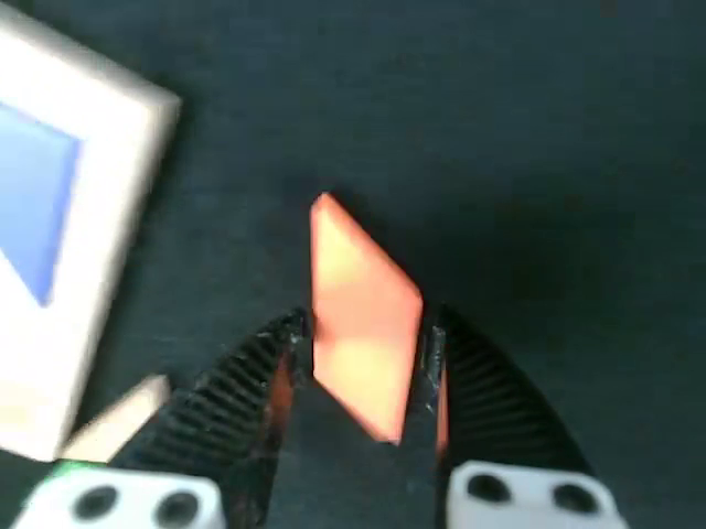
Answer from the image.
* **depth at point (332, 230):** 115 mm
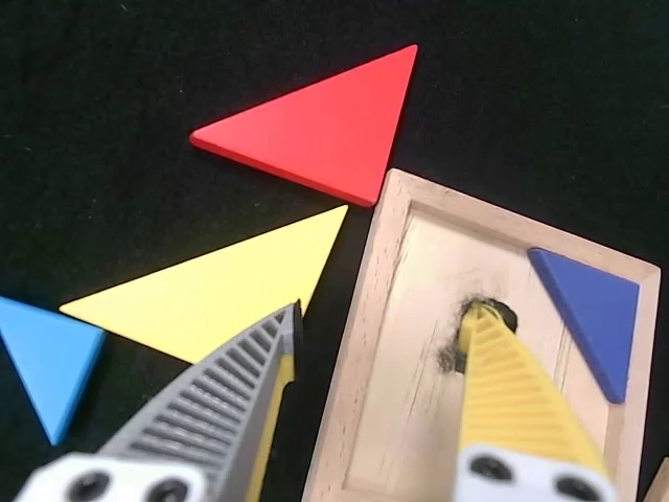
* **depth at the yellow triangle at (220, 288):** 150 mm
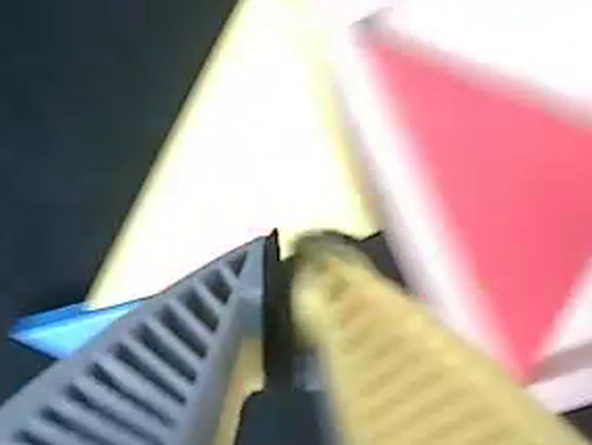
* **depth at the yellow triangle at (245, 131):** 200 mm
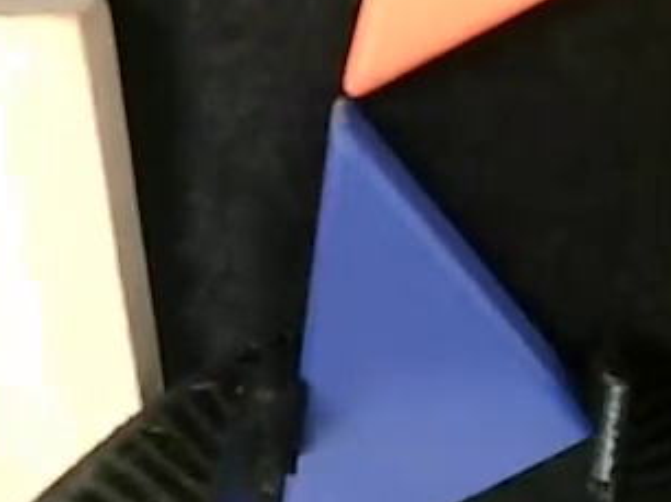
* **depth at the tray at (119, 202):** 116 mm
